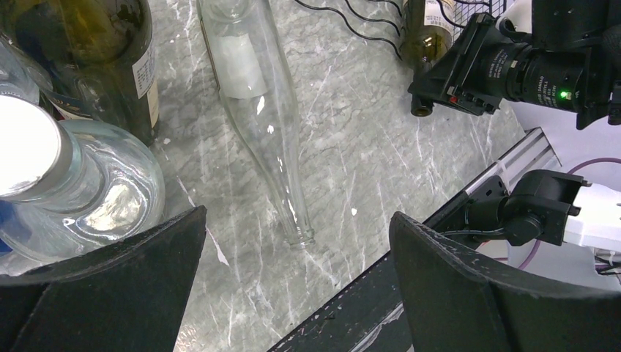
Q1. Straight-line distance, the surface at (71, 251) to the surface at (346, 278), in centimeters? Roughly is fine. Spell it out.
A1. Thirty centimetres.

Q2. What depth would a depth sensor at the camera report for the surface at (597, 243), in centimeters? Roughly is fine. Spell it out.
A2. Thirty-five centimetres.

Q3. If I'm looking through this camera, how far away is the surface at (597, 80), in centimeters? Roughly is fine. Spell it out.
A3. Twenty-seven centimetres.

